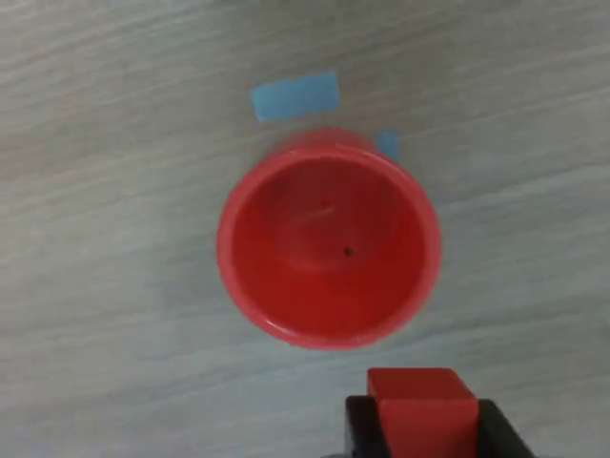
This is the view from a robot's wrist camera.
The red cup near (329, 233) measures 9.5 centimetres across.
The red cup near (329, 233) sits 32.0 centimetres from the camera.
